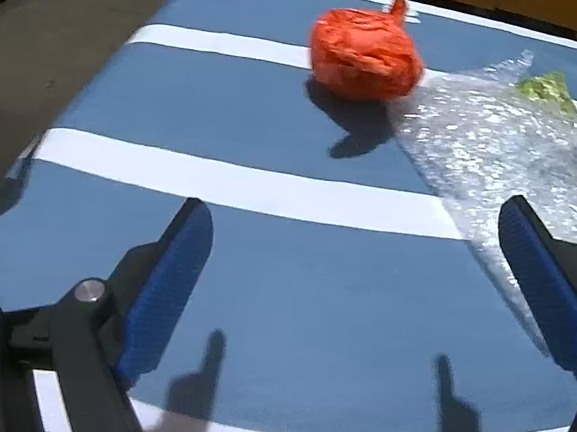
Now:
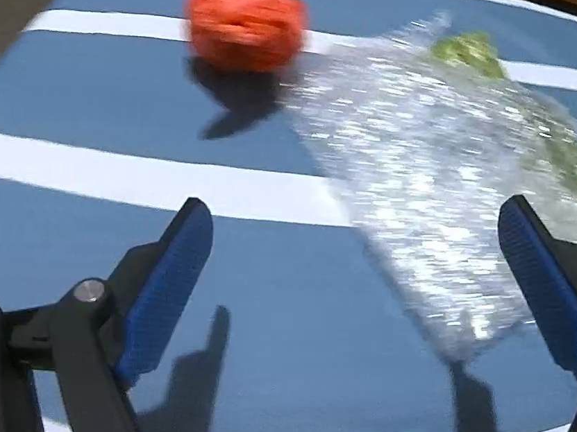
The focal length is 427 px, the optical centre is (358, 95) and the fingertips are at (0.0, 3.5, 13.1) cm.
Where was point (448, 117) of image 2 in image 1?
[540, 145]
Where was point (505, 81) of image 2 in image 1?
out of view
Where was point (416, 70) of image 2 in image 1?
[508, 103]
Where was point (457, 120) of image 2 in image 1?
[547, 147]
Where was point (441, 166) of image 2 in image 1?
[536, 186]
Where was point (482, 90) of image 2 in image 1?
[562, 123]
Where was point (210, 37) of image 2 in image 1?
[340, 66]
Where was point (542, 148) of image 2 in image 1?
out of view
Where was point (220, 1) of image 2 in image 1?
[346, 33]
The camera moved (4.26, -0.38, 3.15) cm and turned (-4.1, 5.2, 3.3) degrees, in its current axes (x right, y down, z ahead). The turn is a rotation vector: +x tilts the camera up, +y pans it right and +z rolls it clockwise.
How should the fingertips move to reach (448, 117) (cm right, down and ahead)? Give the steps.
In image 1: (540, 145)
Lens distortion: too large to triangulate
Depth ~ 22.7 cm
Right of the camera = (x - centre x) * depth / focal length = (448 - 358) * 22.7 / 427 = 4.8 cm
Down from the camera = (y - centre y) * depth / focal length = (117 - 95) * 22.7 / 427 = 1.2 cm
From the fingertips = (right, down, depth) - fingertips = (4.8, 1.2, 22.7) - (0.0, 3.5, 13.1) = (4.8, -2.3, 9.6) cm
Between the fingers? no
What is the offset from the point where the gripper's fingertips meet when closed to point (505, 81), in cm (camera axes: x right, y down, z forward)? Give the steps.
In image 1: out of view, so can't triangulate
Depth ~ 26.8 cm
Right of the camera ~ 9.7 cm
Down from the camera ~ -0.9 cm
From the fingertips = (right, down, depth) - fingertips = (9.7, -0.9, 26.8) - (0.0, 3.5, 13.1) = (9.7, -4.4, 13.7) cm
Between the fingers? no
